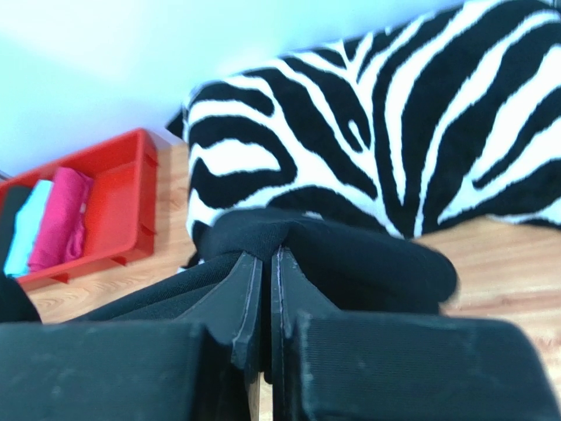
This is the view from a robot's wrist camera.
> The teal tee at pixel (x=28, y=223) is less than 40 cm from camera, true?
No
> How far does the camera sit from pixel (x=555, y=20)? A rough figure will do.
52 cm
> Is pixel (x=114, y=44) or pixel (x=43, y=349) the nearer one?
Pixel (x=43, y=349)
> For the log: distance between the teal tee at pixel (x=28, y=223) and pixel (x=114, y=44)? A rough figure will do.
46 cm
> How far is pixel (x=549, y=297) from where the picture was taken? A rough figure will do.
49 cm
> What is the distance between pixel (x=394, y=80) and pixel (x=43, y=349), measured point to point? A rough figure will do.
56 cm
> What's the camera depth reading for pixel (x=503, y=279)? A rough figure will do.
52 cm
